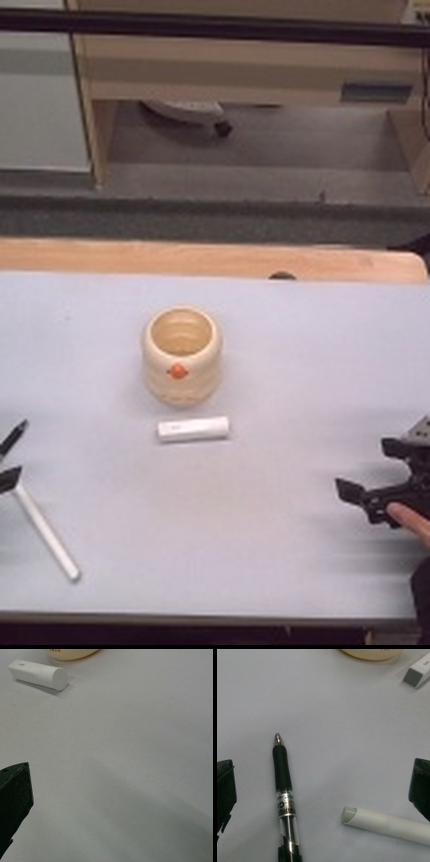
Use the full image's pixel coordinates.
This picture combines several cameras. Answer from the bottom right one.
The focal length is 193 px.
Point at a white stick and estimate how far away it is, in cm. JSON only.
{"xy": [391, 826], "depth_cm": 12.6}
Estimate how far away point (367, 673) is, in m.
0.239
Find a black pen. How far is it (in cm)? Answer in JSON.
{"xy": [284, 795], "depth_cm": 13.3}
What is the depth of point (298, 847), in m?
0.119
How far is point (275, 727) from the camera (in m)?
0.181
